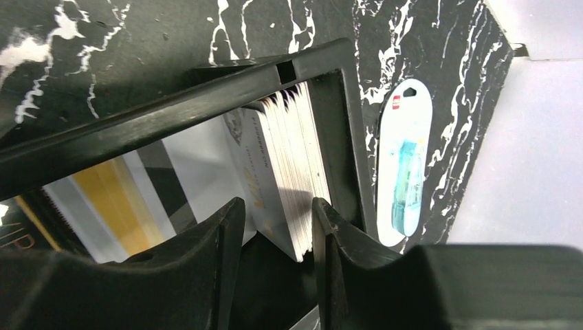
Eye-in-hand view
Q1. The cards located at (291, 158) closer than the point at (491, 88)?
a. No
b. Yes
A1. b

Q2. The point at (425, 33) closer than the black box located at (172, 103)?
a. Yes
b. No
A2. b

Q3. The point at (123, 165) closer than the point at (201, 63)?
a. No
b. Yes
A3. b

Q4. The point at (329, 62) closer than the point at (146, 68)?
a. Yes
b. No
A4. a

